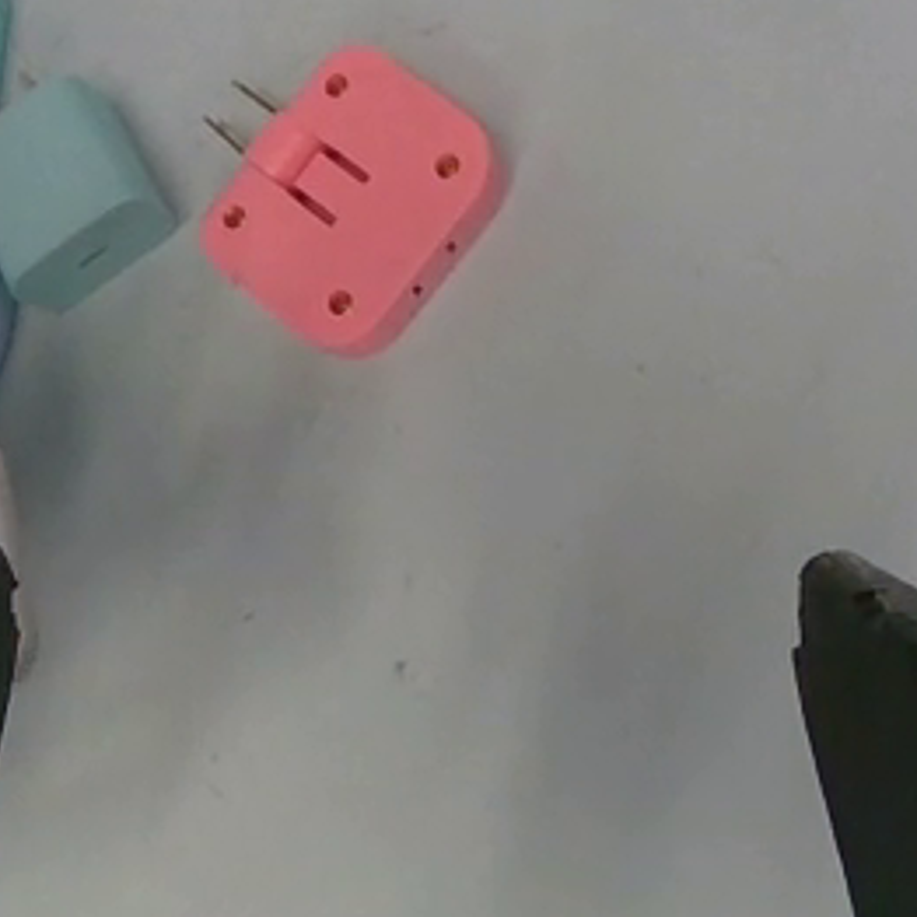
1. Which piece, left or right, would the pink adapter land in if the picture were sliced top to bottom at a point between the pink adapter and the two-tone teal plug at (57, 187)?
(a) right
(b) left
(a) right
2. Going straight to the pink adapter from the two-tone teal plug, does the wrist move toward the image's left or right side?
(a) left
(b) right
(b) right
